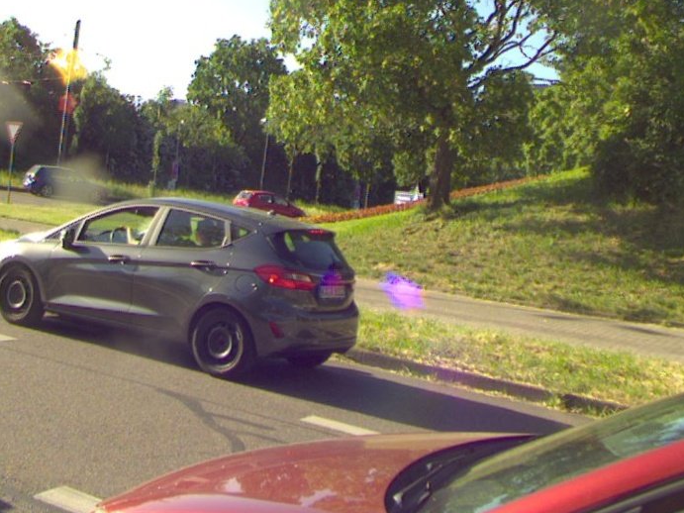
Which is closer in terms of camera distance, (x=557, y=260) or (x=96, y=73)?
(x=557, y=260)

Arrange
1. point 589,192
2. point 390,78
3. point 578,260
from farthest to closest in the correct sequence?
point 589,192 > point 390,78 > point 578,260

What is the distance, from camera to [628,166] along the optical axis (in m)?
23.4

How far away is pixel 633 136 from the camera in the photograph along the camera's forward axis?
23.3 metres

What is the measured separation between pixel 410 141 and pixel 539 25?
20.6 metres

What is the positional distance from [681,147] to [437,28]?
6.37 metres

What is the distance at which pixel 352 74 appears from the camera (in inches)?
811

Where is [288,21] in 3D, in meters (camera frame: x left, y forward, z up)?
(1.36, 24.45, 5.70)

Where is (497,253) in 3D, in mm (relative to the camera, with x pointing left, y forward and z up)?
(-3146, 21042, 101)

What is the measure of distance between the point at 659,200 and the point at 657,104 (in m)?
2.25

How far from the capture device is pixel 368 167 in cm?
4476

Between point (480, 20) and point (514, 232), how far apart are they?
14.9ft

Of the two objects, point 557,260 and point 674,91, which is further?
point 674,91

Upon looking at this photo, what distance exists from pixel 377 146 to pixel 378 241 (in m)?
18.0

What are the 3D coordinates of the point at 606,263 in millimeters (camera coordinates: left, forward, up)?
(-4901, 19551, -109)

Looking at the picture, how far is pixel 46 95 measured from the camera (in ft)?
241

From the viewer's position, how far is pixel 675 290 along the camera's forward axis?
59.0 feet

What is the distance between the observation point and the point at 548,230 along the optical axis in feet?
71.4

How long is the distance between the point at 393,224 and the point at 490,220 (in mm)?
2783

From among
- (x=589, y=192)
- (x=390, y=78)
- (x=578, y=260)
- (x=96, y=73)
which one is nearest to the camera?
(x=578, y=260)

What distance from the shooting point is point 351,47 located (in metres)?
22.8

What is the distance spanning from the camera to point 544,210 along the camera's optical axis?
2341cm

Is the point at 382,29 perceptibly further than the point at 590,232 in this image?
No
